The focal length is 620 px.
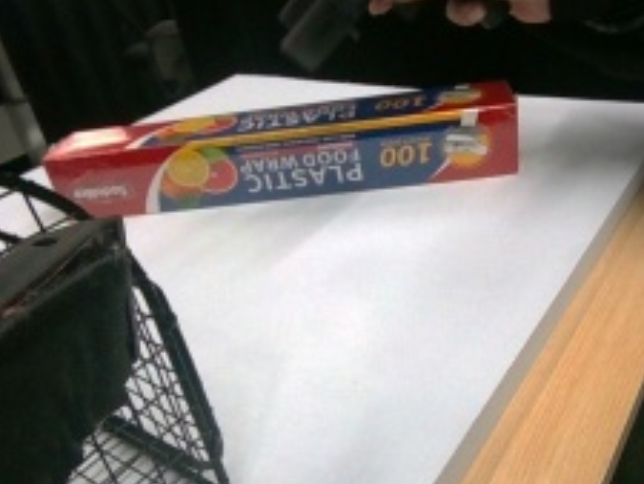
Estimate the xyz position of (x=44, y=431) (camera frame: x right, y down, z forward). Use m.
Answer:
(-0.031, 0.021, 0.073)

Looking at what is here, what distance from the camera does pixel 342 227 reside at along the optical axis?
16.40 inches

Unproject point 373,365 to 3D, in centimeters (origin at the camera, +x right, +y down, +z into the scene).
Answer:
(2.5, 5.8, 29.7)

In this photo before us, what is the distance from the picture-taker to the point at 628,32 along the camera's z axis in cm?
34.3

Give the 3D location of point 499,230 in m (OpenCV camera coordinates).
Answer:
(0.110, -0.007, 0.377)

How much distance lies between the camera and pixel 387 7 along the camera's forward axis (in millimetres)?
382

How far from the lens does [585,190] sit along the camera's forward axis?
15.74 inches

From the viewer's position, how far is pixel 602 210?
1.227 feet

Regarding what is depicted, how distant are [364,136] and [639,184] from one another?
19.6 cm

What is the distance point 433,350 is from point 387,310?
4.1 centimetres

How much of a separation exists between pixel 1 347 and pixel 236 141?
1.277 feet

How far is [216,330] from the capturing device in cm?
34.4

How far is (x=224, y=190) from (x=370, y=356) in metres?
0.211

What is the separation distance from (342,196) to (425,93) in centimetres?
10.0

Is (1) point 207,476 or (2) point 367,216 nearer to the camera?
(1) point 207,476

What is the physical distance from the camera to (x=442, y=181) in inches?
17.41

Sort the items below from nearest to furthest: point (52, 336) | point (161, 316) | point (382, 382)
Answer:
point (52, 336) < point (161, 316) < point (382, 382)

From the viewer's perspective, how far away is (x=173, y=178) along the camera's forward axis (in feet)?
1.528

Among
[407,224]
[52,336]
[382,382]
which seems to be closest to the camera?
[52,336]

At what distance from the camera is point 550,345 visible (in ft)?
1.013

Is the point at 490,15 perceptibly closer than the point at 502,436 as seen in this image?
No

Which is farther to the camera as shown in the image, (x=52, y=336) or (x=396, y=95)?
(x=396, y=95)

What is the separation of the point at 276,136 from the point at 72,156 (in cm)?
15.4
